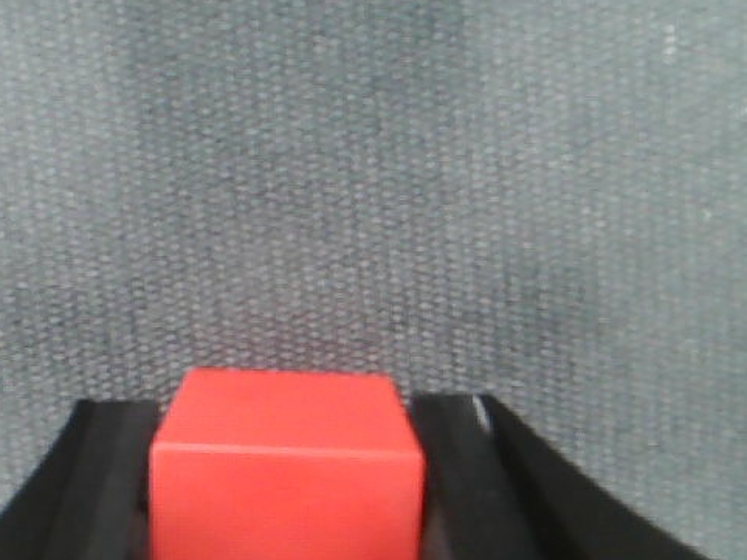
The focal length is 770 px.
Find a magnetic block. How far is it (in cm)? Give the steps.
Location: (287, 475)
Edge pixels: (151, 504), (420, 504)
Size in the image = 420 − 151 = 269 px
Actual size ≈ 3.4 cm
Distance from the camera = focal length × actual size / size in the image = 770 × 3.4 / 269 = 9.7 cm
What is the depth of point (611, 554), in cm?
7.3
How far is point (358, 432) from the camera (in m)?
0.101
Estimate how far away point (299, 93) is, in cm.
12.7
